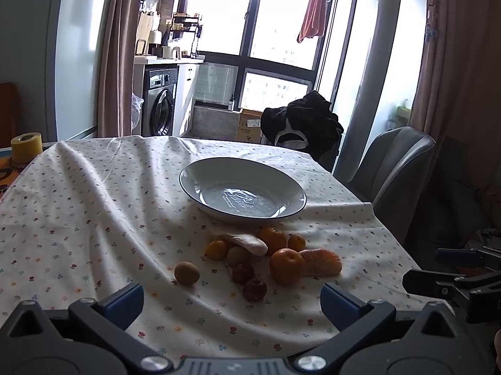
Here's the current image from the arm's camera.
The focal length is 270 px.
Which direction, right or left, would a camera pan that heads away from the yellow tape roll? Format: JSON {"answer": "right"}
Would turning the camera right reduce the error in centring the yellow tape roll? Format: JSON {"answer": "no"}
Suppose a depth-based mist overlay is applied to the picture. Which of the large orange at (287,264) or the yellow tape roll would be hidden more by the mist? Format: JSON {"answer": "the yellow tape roll"}
Which of the yellow tape roll or the large orange at (287,264) has the larger y coordinate if y increases downward in the image? Format: JSON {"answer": "the large orange"}
